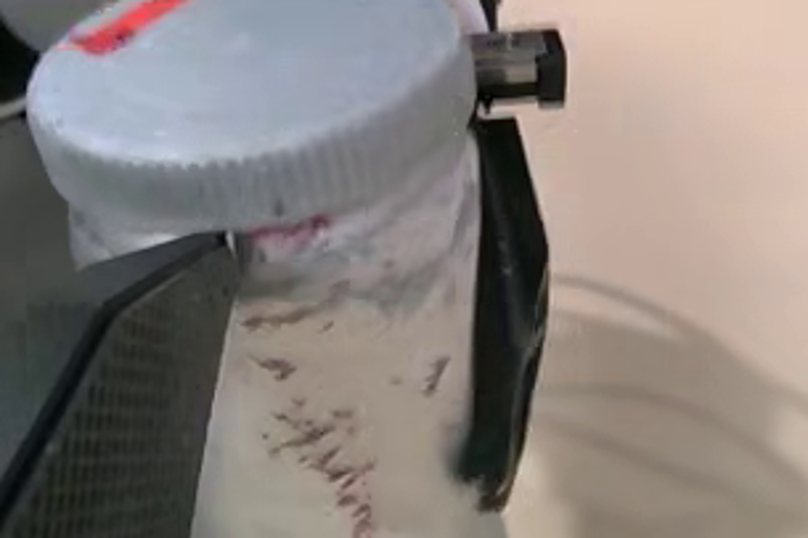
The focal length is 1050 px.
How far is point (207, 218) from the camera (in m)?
0.104
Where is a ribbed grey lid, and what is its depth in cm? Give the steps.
Position in the image: (255, 96)
Opposite edges: (34, 135), (470, 58)
Span in pixels = sqrt((470 - 34)^2 + (135 - 58)^2) = 443 px
Physical span: about 4.7 cm
Depth = focal length * physical span / span in pixels = 1050 * 4.7 / 443 = 11.1 cm
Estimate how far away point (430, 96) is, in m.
0.113
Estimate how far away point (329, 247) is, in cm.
10.8
